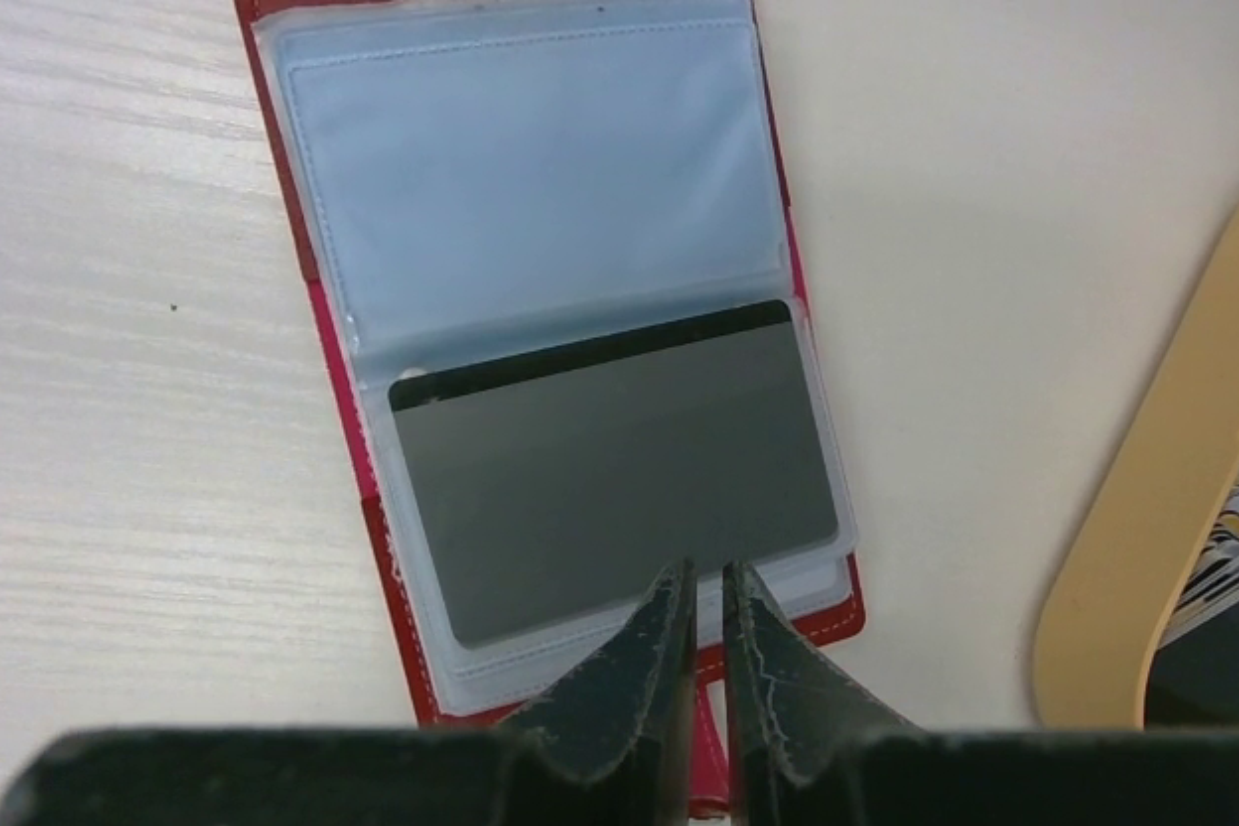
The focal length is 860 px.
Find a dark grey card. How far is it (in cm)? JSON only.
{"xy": [612, 455], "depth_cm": 17.8}
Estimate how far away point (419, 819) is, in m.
0.033
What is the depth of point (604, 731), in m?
0.077
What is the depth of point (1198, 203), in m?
0.232
